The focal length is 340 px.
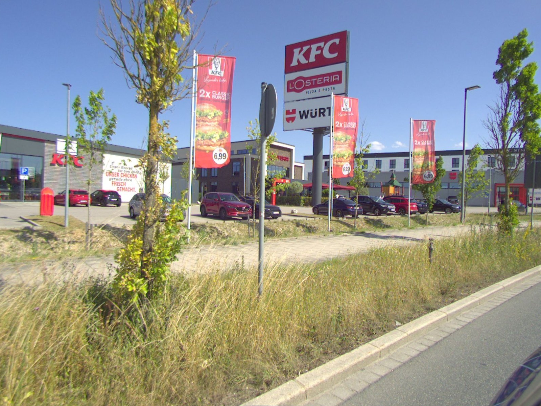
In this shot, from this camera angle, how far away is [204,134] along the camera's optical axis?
12238mm

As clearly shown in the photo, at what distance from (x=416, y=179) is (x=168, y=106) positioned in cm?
2062

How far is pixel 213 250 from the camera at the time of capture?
26.8 ft

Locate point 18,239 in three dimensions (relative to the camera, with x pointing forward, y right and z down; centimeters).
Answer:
(1206, -923, 129)

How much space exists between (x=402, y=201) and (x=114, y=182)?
1157 inches

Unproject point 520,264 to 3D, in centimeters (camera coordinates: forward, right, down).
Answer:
(738, 538, 126)

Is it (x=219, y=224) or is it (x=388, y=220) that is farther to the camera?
(x=388, y=220)

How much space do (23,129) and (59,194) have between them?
6.59 meters

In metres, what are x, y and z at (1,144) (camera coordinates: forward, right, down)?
(27.91, -22.92, -4.75)

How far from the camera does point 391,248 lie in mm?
8346

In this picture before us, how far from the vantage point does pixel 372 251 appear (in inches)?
334

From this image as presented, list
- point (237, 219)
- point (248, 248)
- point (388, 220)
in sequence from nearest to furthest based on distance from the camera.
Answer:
1. point (248, 248)
2. point (237, 219)
3. point (388, 220)

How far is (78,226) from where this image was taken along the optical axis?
14.5 meters

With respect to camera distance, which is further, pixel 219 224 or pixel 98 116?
pixel 219 224

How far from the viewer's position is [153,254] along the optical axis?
290 inches

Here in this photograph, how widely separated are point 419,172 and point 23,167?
3125 centimetres

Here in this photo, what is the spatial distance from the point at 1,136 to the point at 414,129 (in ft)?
107

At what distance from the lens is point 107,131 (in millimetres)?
11069

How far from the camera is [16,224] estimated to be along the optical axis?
46.5 ft

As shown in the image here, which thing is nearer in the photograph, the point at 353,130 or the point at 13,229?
the point at 13,229

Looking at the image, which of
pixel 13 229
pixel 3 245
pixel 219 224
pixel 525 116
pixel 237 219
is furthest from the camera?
pixel 237 219

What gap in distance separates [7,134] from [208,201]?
20132 mm

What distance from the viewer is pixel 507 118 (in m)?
10.4
